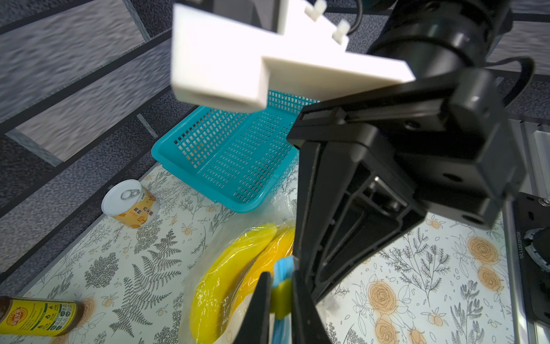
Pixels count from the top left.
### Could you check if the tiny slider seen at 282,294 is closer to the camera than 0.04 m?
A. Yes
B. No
B

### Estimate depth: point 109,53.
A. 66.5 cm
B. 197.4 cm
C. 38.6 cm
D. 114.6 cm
C

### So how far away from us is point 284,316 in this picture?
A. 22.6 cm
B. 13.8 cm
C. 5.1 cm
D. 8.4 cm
D

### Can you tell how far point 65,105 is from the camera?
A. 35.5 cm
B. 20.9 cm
A

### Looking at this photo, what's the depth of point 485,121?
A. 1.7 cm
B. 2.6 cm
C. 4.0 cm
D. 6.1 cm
D

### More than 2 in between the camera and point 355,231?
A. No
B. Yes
B

